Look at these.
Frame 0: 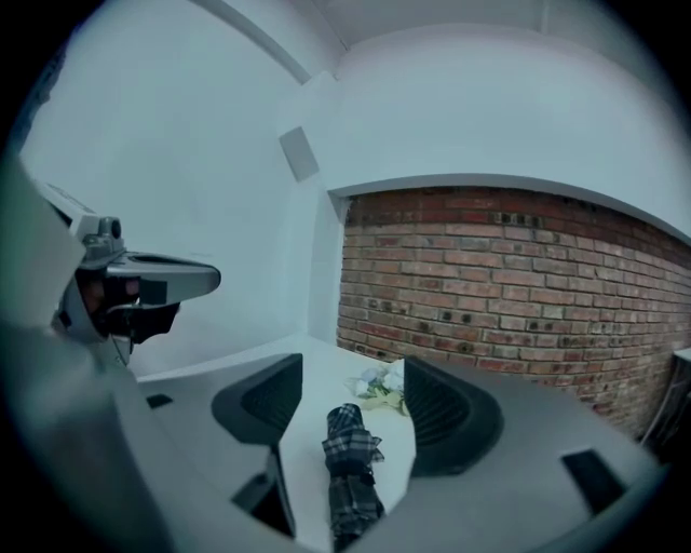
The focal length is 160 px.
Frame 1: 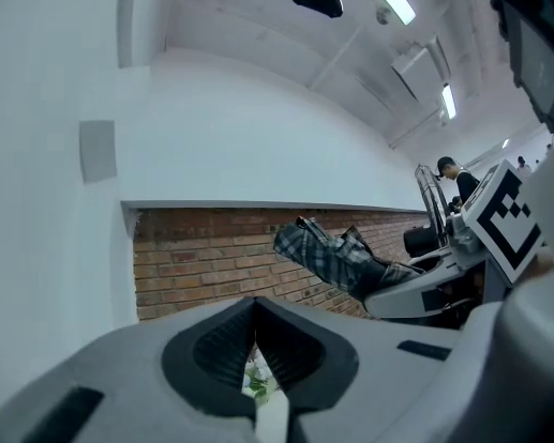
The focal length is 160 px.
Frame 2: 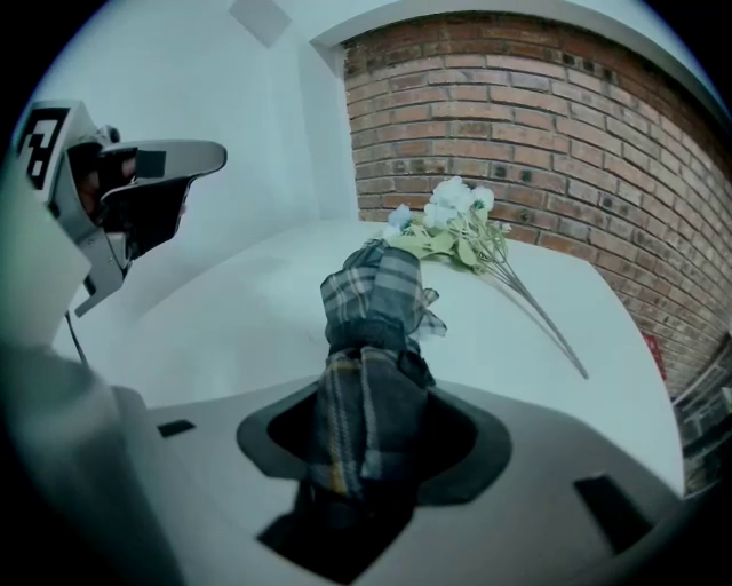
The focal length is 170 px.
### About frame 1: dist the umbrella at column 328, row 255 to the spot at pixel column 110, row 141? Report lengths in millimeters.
725 millimetres.

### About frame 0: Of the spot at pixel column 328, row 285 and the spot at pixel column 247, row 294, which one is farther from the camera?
The spot at pixel column 328, row 285.

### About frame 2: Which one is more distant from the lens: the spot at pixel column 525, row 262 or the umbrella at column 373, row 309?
The spot at pixel column 525, row 262.

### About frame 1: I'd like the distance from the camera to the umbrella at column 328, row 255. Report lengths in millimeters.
181 millimetres.

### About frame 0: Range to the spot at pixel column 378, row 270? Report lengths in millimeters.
728 millimetres.

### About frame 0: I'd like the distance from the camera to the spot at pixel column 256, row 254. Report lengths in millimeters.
592 millimetres.

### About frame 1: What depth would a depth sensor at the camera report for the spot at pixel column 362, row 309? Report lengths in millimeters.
1131 millimetres.

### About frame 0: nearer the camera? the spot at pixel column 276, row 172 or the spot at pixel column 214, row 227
The spot at pixel column 214, row 227.

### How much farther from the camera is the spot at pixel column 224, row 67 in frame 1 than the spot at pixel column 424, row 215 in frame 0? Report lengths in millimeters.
444 millimetres.

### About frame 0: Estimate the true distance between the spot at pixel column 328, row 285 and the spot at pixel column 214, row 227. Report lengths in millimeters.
525 millimetres.

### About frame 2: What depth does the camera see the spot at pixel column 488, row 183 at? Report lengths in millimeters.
406 millimetres.

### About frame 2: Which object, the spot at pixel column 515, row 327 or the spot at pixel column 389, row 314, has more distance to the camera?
The spot at pixel column 515, row 327.

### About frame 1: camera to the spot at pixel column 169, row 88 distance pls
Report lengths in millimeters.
714 millimetres.

